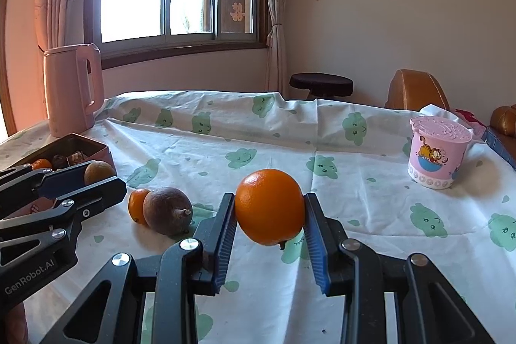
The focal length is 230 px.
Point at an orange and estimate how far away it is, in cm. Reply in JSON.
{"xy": [269, 204], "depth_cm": 10.1}
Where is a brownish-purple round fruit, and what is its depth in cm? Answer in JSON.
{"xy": [166, 209], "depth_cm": 18.7}
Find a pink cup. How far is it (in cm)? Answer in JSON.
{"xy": [441, 140], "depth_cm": 24.4}
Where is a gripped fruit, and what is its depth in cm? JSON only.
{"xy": [98, 169], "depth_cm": 13.0}
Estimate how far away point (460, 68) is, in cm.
164.4
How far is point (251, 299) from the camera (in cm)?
14.7
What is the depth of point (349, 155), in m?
0.36
